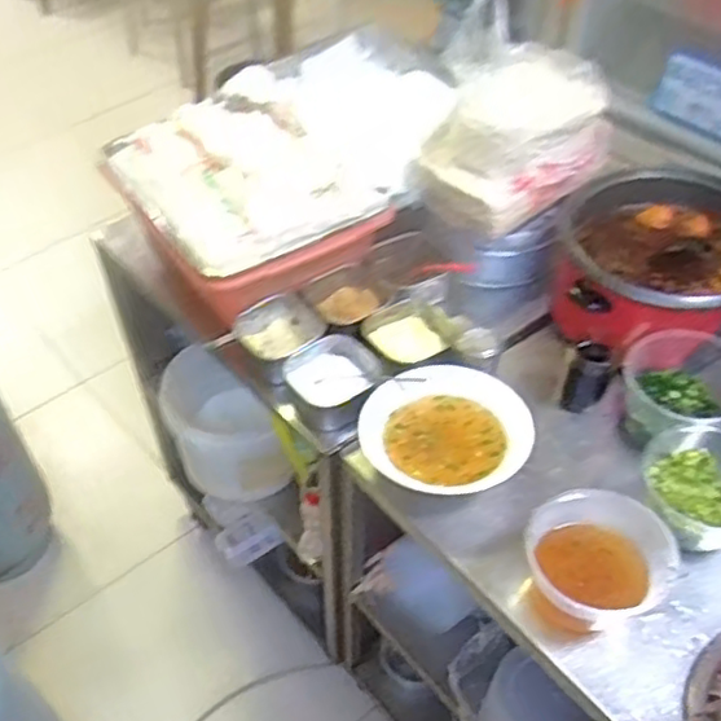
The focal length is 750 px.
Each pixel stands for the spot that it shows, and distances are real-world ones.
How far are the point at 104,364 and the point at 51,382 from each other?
0.504ft

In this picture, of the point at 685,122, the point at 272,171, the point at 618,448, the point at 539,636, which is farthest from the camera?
the point at 685,122

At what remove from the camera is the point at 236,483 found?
1.145 meters

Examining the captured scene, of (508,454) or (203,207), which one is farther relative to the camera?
(203,207)

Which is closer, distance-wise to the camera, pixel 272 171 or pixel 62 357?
pixel 272 171

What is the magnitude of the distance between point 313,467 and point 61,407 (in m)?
1.283

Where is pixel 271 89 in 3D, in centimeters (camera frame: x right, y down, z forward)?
(-14.8, -40.0, 130.3)

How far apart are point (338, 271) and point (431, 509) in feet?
1.239

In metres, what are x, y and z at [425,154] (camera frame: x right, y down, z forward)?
(0.078, -0.254, 1.098)

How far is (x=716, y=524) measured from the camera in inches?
30.59

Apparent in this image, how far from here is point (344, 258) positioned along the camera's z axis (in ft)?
3.513

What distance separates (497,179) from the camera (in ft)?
3.392

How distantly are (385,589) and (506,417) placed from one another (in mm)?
350

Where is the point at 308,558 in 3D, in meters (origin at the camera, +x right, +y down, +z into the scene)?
(-0.084, 0.315, 1.150)

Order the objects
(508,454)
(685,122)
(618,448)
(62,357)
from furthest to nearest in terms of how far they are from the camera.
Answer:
(685,122) > (62,357) > (618,448) > (508,454)

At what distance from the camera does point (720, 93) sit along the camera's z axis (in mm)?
2146

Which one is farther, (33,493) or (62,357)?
(62,357)

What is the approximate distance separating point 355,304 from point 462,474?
338mm

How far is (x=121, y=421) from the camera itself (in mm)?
2000

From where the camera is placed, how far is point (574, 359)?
95.4 cm

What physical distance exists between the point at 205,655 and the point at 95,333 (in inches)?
35.67

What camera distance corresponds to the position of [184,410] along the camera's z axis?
132.2 cm

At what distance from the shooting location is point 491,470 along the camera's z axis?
2.760ft
